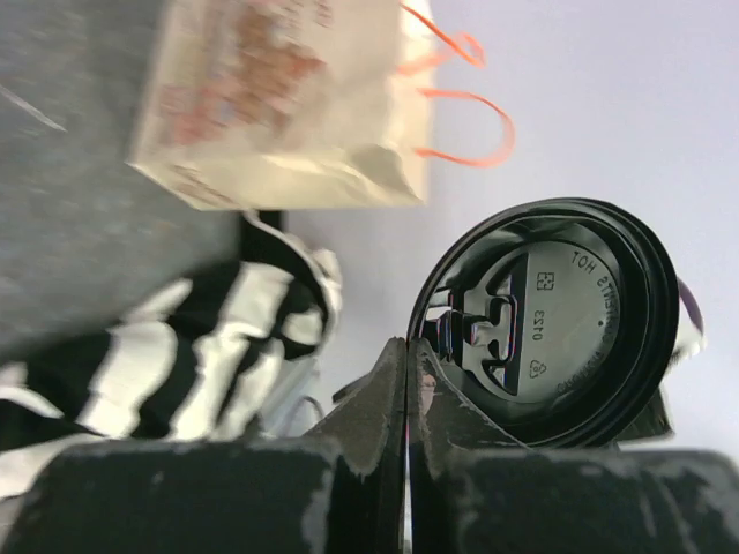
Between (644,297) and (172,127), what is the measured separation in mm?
473

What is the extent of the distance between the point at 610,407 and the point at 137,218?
483 mm

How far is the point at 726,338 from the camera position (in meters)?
0.702

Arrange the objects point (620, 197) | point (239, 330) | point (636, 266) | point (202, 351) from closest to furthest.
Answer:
point (636, 266)
point (202, 351)
point (239, 330)
point (620, 197)

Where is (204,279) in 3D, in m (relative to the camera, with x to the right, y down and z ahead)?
(-0.187, 0.003, 0.590)

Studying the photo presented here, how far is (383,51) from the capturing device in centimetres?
44.1

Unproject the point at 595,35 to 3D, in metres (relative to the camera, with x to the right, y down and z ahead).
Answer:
(0.294, -0.315, 0.623)

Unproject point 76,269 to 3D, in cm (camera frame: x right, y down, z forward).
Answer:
(-25.1, -0.6, 45.2)

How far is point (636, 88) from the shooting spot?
62.9 centimetres

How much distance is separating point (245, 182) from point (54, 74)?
173 mm

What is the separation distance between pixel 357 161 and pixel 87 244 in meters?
0.250

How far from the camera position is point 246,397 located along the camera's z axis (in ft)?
2.050

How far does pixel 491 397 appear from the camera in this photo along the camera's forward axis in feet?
0.540

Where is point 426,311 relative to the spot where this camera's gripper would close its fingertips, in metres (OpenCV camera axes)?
(0.006, -0.009, 0.005)

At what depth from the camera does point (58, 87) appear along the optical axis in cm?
43.4

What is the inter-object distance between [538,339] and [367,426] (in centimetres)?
9.8

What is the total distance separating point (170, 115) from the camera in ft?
1.669

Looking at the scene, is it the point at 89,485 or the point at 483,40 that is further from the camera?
the point at 483,40

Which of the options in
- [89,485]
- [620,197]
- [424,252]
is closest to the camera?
[89,485]

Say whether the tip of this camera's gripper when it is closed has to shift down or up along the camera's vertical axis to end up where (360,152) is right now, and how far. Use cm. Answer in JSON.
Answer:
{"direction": "up", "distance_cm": 12.9}

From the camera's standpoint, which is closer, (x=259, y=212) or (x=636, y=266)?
(x=636, y=266)

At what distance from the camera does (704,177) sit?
640 mm

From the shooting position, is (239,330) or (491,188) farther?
(491,188)

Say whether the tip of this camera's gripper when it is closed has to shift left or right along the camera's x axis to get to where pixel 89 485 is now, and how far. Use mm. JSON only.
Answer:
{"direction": "left", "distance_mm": 29}

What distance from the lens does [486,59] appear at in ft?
2.200

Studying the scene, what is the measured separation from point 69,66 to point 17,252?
166 mm

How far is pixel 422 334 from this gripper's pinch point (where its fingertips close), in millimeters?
11
